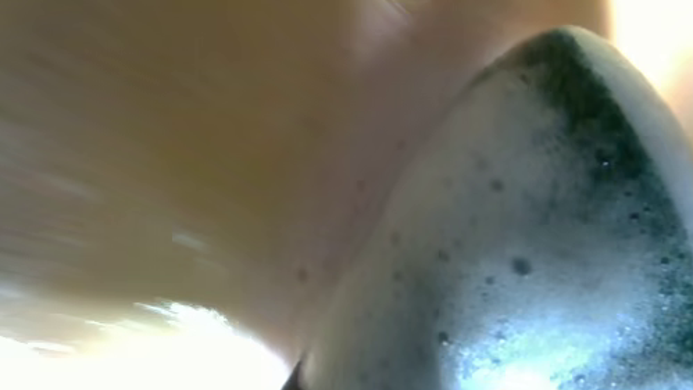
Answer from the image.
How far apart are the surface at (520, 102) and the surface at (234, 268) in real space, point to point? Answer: Taking depth into account, the surface at (520, 102) and the surface at (234, 268) are 67 mm apart.
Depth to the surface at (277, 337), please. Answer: Relative to the camera, the surface at (277, 337) sits at a depth of 104 mm.
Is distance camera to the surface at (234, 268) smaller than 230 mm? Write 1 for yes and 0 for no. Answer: 1
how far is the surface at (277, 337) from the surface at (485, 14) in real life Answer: The surface at (277, 337) lies at a distance from the surface at (485, 14) of about 84 mm.
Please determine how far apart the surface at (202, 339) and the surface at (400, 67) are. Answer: The real-world distance between the surface at (202, 339) and the surface at (400, 67) is approximately 72 mm.
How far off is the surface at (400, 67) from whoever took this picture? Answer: In this image, the depth of the surface at (400, 67) is roughly 90 mm.
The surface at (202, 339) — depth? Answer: Seen from the camera, the surface at (202, 339) lies at a depth of 99 mm.
